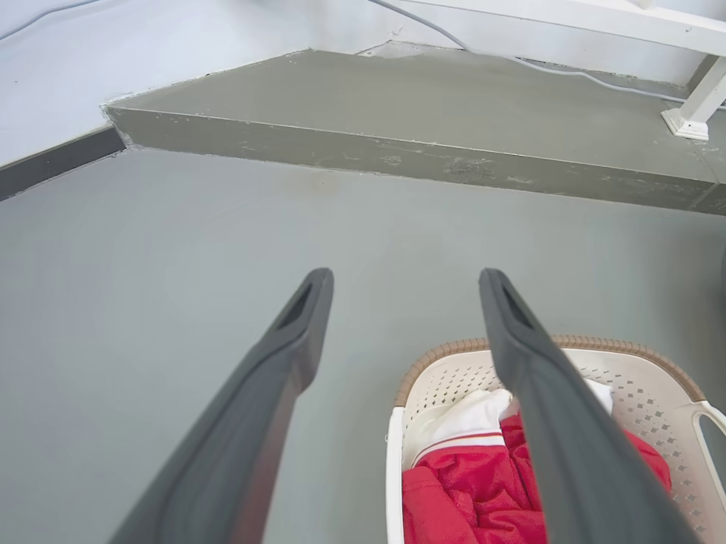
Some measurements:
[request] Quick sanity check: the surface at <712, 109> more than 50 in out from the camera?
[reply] no
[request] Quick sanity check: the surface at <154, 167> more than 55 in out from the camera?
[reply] no
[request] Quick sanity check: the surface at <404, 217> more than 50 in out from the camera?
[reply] no
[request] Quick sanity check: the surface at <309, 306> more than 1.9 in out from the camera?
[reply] yes
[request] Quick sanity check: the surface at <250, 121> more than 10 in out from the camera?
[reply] yes
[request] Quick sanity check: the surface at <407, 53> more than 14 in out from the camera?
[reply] yes
